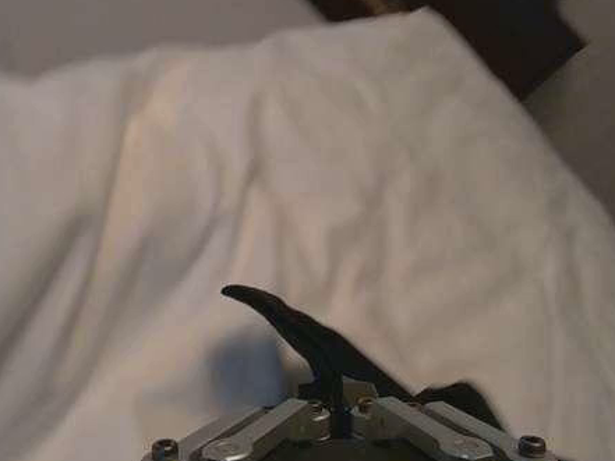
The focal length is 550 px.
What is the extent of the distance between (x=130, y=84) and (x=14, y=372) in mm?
204

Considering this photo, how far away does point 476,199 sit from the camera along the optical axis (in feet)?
2.069

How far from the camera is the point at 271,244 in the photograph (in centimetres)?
32.0

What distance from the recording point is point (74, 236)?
8.57 inches

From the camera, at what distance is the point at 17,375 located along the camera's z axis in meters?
0.185

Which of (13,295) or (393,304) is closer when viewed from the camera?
(13,295)

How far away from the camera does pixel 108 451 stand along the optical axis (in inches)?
7.65

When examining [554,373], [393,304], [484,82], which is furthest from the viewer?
[484,82]

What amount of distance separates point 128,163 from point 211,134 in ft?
0.262

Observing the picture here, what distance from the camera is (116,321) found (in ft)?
0.757

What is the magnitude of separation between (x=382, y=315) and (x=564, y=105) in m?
3.168

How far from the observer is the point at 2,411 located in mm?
178

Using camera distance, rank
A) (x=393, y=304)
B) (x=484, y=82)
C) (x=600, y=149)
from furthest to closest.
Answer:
(x=600, y=149)
(x=484, y=82)
(x=393, y=304)

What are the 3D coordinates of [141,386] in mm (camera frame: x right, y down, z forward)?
(-68, 64, 219)

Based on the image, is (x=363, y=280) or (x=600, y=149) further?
(x=600, y=149)

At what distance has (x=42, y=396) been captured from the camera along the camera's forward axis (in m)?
0.192

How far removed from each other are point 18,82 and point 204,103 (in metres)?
0.133

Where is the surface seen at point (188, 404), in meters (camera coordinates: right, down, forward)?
(-0.049, 0.072, 0.223)

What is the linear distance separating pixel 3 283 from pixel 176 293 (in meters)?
0.087

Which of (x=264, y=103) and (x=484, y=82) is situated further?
(x=484, y=82)

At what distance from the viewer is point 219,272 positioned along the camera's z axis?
0.284 meters

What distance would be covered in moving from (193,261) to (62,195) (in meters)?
0.076

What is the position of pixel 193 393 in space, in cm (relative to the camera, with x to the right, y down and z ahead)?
(-4.8, 6.9, 22.7)
